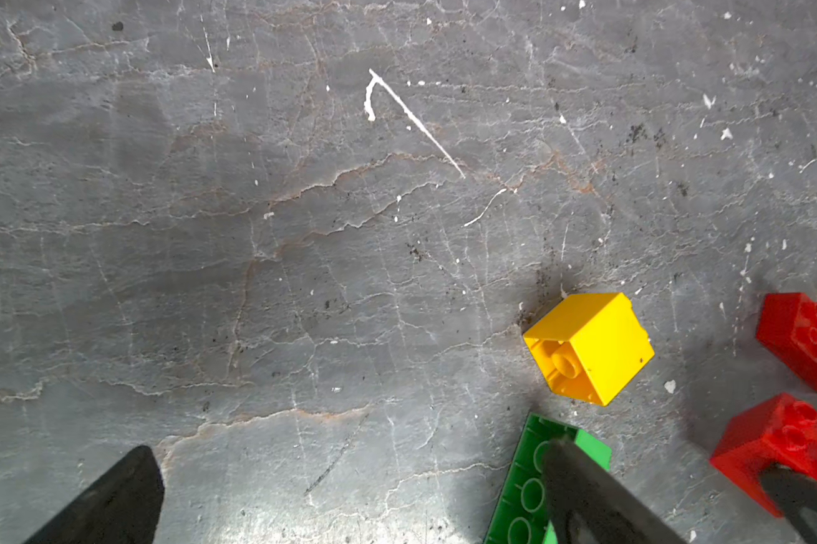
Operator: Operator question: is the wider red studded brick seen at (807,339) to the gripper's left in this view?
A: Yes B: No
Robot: B: No
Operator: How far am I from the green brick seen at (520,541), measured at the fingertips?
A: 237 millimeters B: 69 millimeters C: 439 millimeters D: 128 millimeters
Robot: D: 128 millimeters
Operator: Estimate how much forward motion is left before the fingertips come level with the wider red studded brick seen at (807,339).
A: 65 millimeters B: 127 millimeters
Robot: B: 127 millimeters
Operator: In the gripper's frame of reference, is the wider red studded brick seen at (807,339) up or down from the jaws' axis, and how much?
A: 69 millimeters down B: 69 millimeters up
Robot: A: 69 millimeters down
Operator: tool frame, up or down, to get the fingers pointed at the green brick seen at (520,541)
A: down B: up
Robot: A: down
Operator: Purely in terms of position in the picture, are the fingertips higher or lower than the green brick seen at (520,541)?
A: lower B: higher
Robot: B: higher
